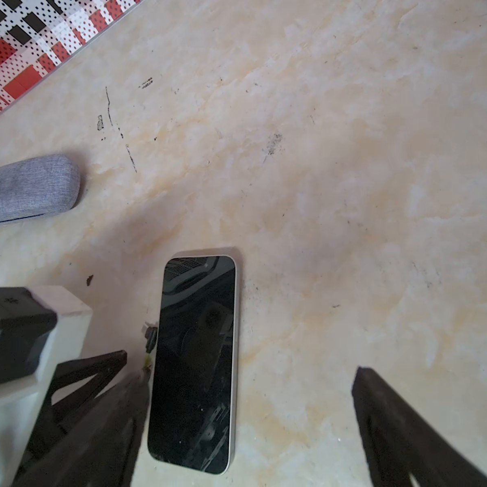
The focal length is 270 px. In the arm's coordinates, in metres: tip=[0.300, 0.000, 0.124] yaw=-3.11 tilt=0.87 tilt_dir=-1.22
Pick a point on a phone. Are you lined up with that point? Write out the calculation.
Phone: at (194, 378)
Going straight down, the gripper lands at: (302, 370)
Offset right in the picture ≈ -0.085 m
Offset up in the picture ≈ -0.007 m
Picture right, in the arm's axes = (cos(yaw), sin(yaw)) = (cos(-3.11), sin(-3.11)) = (-1.000, -0.032)
Picture up, in the arm's axes = (-sin(yaw), cos(yaw)) = (0.032, -1.000)
Move = offset right * picture right + offset up * picture up = -0.085 * (-1.000, -0.032) + (-0.007) * (0.032, -1.000) = (0.085, 0.010) m
Target = tip + move = (0.300, 0.000) + (0.085, 0.010) = (0.385, 0.010) m
Length of the move = sqrt(0.085^2 + 0.010^2) = 0.086 m
Lined up (within 0.02 m)? 0.086 >= 0.02, so no
